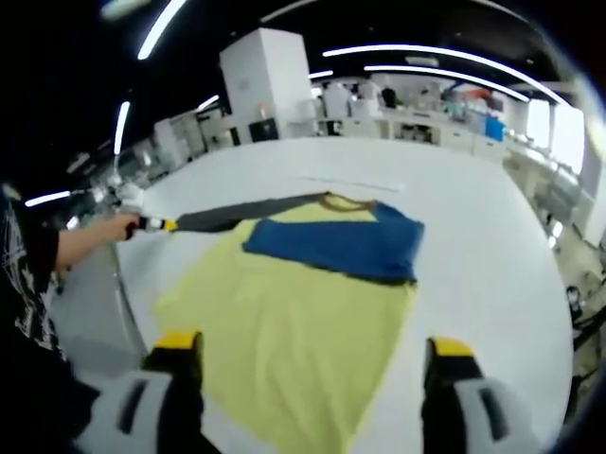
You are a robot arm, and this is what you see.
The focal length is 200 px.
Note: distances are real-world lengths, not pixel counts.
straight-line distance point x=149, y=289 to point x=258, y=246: 0.3 meters
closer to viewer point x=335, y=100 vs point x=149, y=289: Point x=149, y=289
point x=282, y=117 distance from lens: 2.4 meters
